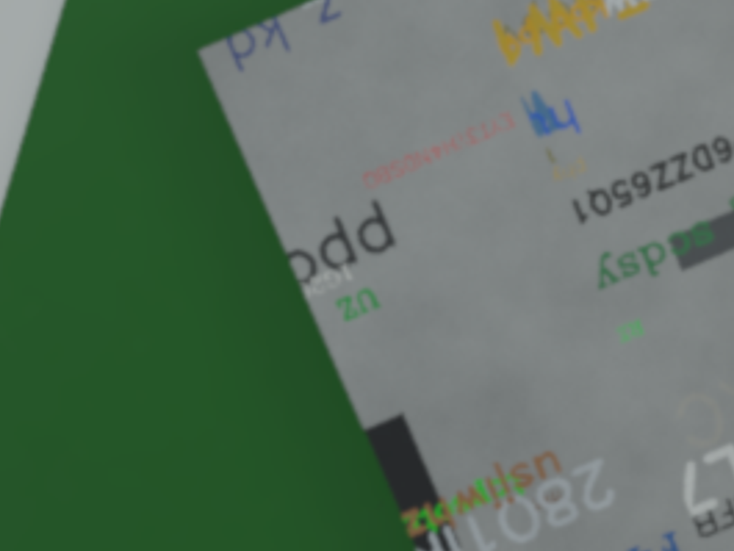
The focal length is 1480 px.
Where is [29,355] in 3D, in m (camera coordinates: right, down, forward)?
(-0.092, 0.022, 0.399)

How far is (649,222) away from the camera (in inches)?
15.35

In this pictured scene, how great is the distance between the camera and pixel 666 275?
1.286 feet

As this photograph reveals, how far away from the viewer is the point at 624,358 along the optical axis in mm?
394

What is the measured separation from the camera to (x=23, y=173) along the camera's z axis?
1.286ft

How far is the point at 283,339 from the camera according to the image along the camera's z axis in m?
0.403

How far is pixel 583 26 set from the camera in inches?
15.02

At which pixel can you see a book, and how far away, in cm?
(591, 289), 39.1 cm

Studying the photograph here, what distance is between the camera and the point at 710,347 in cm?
39.6

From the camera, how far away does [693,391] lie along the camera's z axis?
0.397 meters
